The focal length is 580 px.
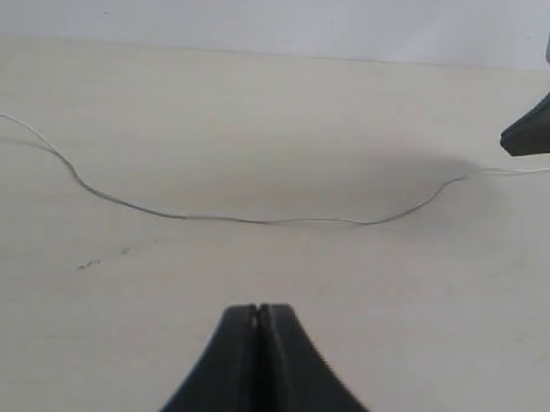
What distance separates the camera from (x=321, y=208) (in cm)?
46.4

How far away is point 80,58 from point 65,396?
1.388 ft

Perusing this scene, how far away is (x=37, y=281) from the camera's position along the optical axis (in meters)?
0.36

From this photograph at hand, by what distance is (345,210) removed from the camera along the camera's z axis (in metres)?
0.47

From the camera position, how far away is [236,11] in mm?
660

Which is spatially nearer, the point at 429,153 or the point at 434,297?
the point at 434,297

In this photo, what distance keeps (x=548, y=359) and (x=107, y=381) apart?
0.27 meters

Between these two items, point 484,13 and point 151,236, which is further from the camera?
point 484,13

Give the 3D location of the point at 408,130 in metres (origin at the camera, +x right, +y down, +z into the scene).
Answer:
(0.134, -0.076, 0.593)

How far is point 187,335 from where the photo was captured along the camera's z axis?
34.4 cm

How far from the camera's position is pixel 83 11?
632 millimetres

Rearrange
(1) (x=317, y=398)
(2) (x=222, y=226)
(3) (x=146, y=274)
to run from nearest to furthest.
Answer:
1. (1) (x=317, y=398)
2. (3) (x=146, y=274)
3. (2) (x=222, y=226)

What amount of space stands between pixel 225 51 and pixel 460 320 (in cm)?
43.5

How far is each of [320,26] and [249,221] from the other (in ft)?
1.13

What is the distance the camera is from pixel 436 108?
2.110 ft

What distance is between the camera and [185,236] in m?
0.41

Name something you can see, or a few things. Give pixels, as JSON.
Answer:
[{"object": "cable", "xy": [229, 219]}]

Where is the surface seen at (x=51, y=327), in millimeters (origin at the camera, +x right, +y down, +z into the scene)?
(-129, 70, 335)
